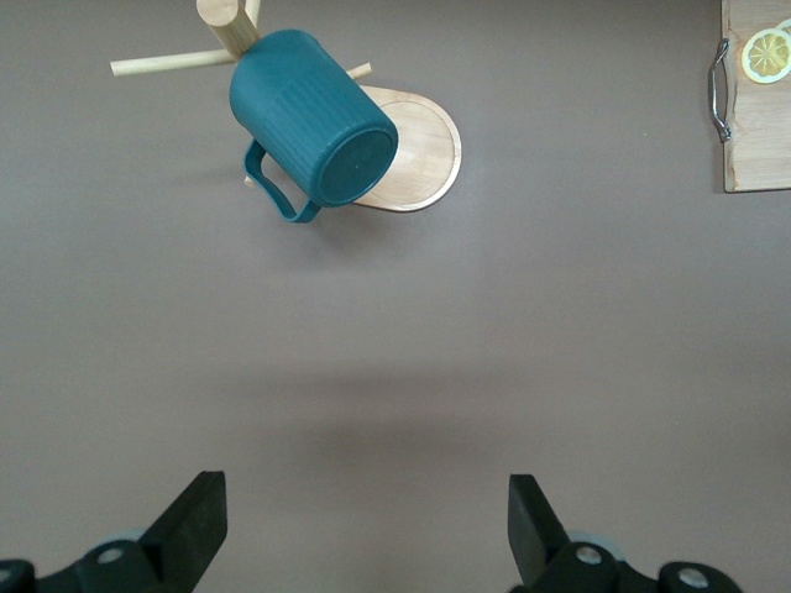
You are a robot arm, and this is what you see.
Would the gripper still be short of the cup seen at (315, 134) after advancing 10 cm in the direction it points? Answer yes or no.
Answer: Yes
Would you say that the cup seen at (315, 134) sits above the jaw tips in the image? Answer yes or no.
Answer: Yes.
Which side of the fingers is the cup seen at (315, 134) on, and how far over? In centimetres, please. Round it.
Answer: Looks like 4 cm to the left.
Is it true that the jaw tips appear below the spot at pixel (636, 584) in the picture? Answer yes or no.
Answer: No.
